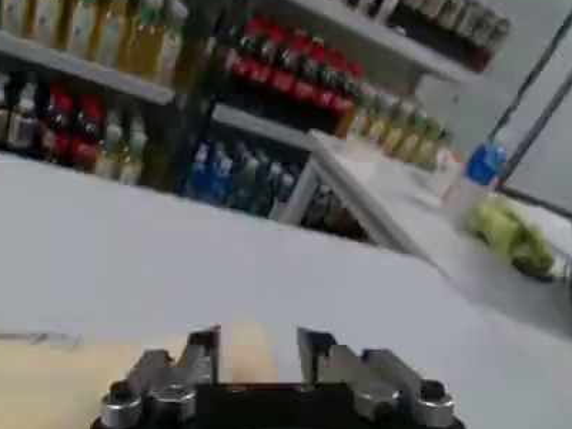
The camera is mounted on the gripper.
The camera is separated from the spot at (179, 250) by 44.6 cm.
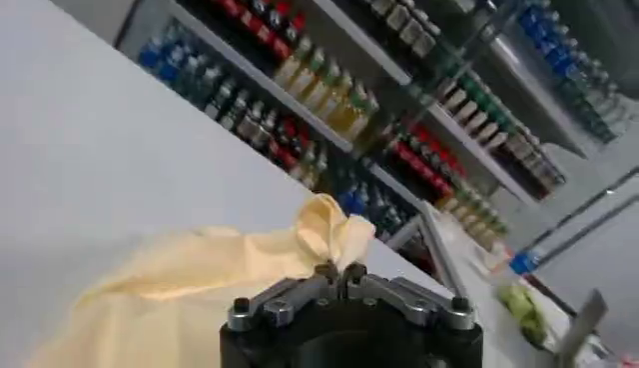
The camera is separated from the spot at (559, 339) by 127.3 cm.
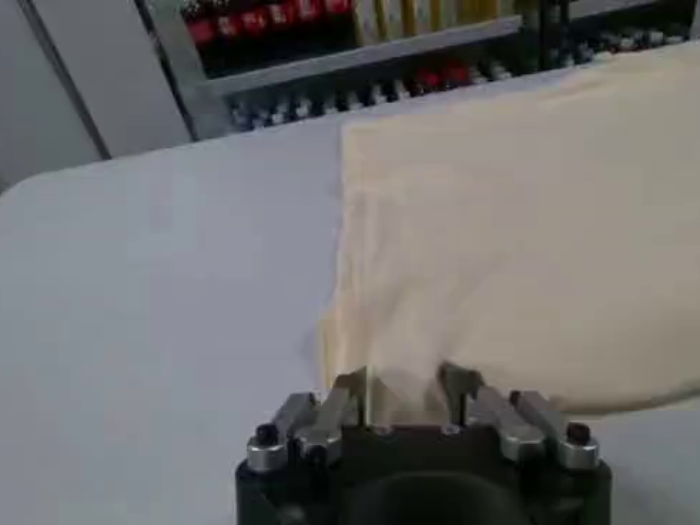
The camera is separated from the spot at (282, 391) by 25.3 cm.
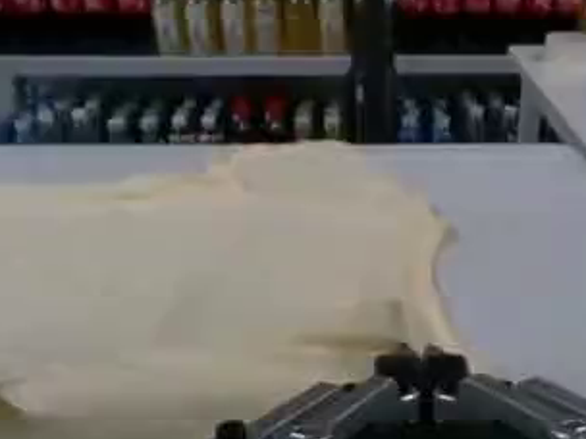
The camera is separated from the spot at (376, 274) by 49.8 cm.
